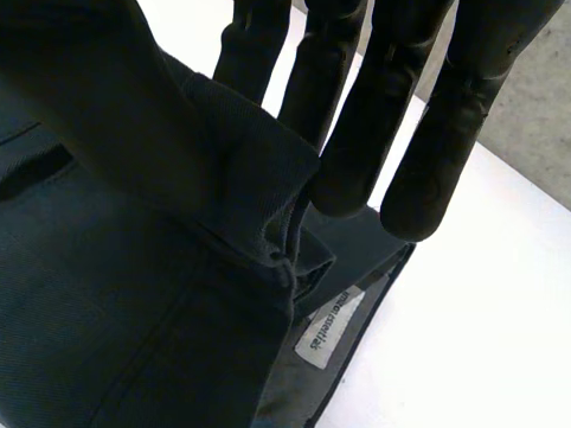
The range from the camera to the spot at pixel (551, 401) is 399 millimeters.
Depth-wise, the spot at pixel (417, 91) exceeds the spot at pixel (570, 110) by 99 millimeters.
From the lens, the spot at pixel (534, 83) is about 612 millimeters away.
Measured from the camera, the spot at pixel (501, 374) is 398 millimeters away.
In camera coordinates, the spot at pixel (541, 326) has a depth of 447 millimeters.
